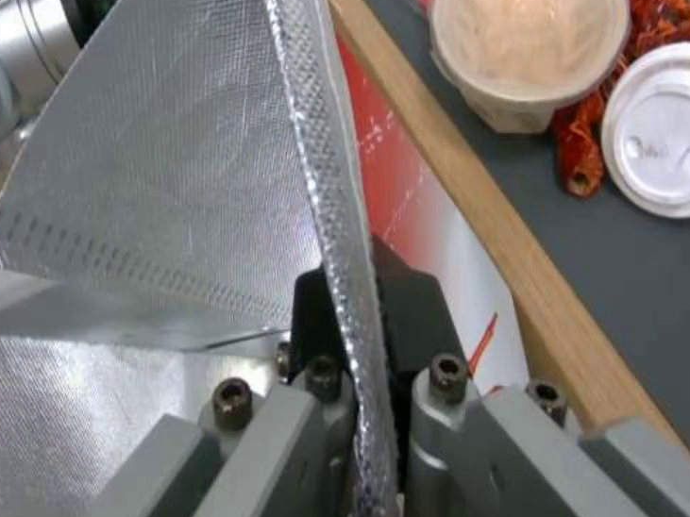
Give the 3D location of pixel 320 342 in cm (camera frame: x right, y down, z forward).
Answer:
(-0.6, 1.4, 10.3)

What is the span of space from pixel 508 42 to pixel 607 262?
0.176 metres

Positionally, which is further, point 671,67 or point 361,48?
point 361,48

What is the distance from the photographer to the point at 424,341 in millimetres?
104

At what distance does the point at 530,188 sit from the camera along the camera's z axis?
13.89 inches

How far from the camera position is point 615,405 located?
10.44 inches

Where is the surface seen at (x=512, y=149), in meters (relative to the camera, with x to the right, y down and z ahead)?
(0.135, -0.066, 0.375)

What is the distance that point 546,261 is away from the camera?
0.317m

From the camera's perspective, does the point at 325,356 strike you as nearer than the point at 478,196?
Yes

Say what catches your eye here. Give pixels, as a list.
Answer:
- bag [176,149]

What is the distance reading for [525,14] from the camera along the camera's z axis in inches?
16.52

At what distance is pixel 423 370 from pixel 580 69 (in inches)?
11.82

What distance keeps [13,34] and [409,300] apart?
346 mm

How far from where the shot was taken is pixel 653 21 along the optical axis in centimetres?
41.3

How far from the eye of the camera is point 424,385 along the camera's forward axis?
9.4 cm

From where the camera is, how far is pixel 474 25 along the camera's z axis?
0.404 metres

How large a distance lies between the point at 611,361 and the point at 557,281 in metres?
0.049

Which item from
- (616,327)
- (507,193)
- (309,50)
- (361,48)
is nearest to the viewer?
(309,50)
